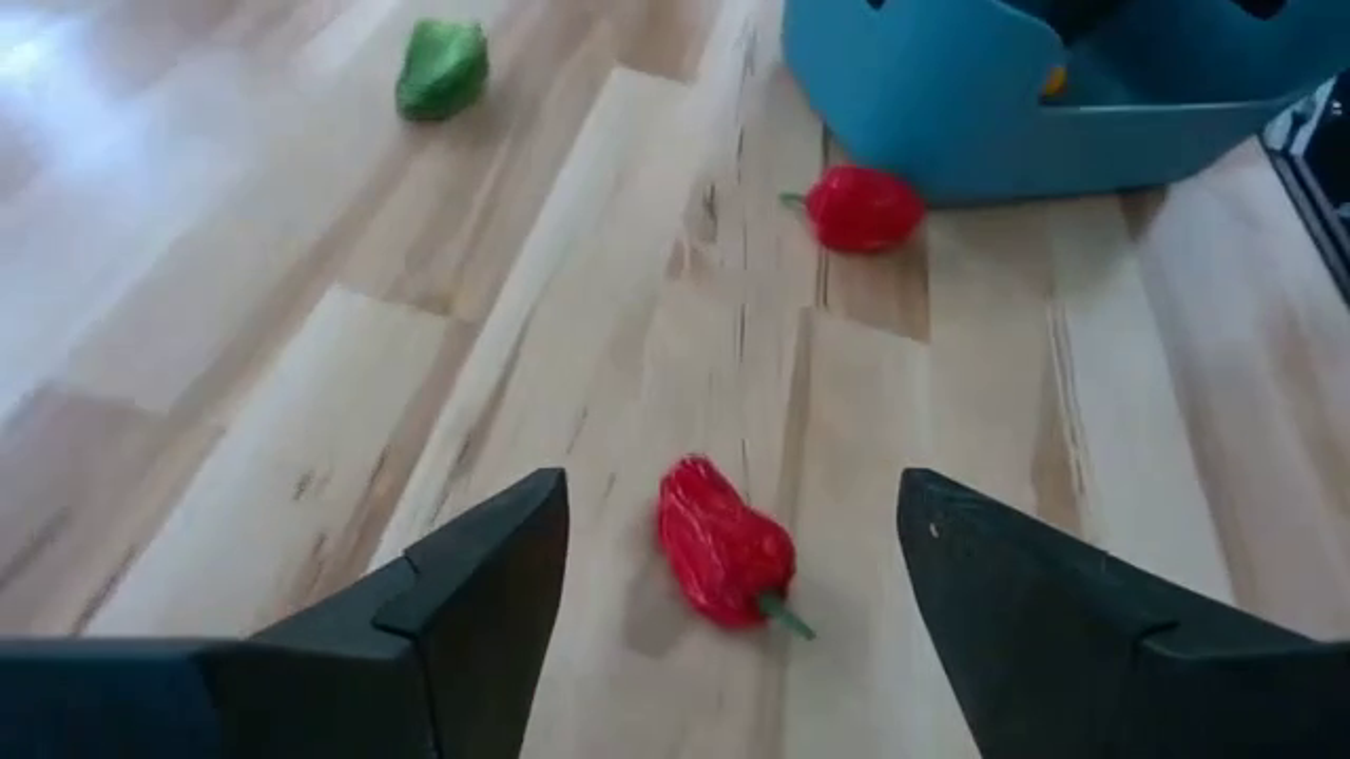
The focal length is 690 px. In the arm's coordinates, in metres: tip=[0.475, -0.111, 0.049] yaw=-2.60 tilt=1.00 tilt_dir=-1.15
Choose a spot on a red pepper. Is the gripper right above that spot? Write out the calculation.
Red pepper: pixel (722, 547)
Spot straight below the gripper: (676, 616)
Error right in the image ~ 0.007 m
Error up in the image ~ 0.010 m
Image right, in the arm's axes = (cos(yaw), sin(yaw)) = (cos(-2.60), sin(-2.60)) = (-0.857, -0.516)
Image up, in the arm's axes = (-sin(yaw), cos(yaw)) = (0.516, -0.857)
Move = error right * image right + error up * image up = 0.007 * (-0.857, -0.516) + 0.010 * (0.516, -0.857) = (-0.001, -0.012) m
Goal = tip + move = (0.475, -0.111) + (-0.001, -0.012) = (0.474, -0.123) m
Distance to move = sqrt((-0.001)**2 + (-0.012)**2) = 0.012 m
Lined up (within 0.02 m)? 0.012 < 0.02, so yes
